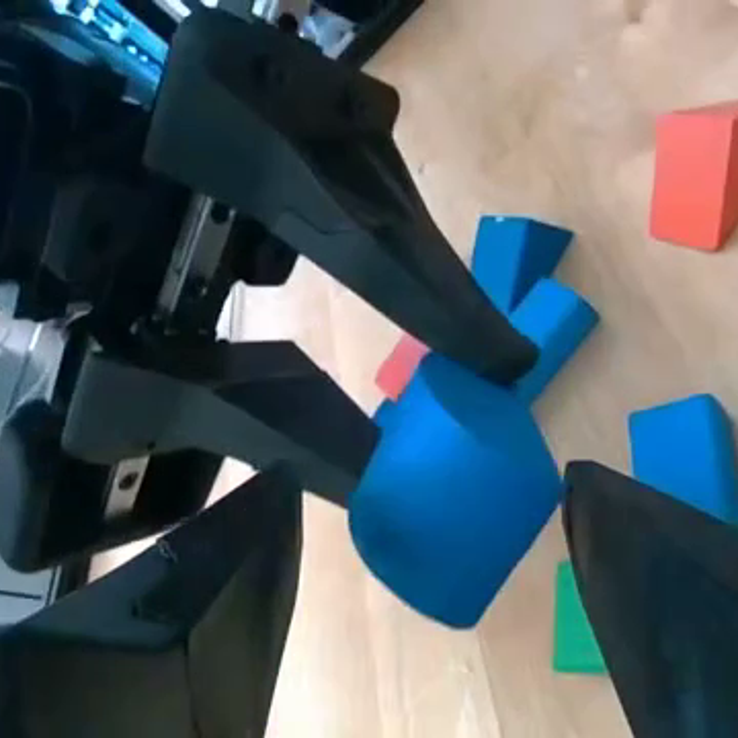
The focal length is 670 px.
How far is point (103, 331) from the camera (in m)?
0.152
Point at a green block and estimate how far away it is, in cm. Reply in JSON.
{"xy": [579, 659], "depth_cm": 17.2}
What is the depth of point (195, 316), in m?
0.165
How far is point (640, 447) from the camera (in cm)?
19.2
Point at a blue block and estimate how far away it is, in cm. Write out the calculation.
Location: (521, 244)
Endpoints: (472, 252), (549, 275)
Apparent size = sqrt((549 - 472)**2 + (275 - 252)**2) = 80 px
True size ~ 3.3 cm
Distance from the camera = focal length * true size / apparent size = 670 * 3.3 / 80 = 27.6 cm
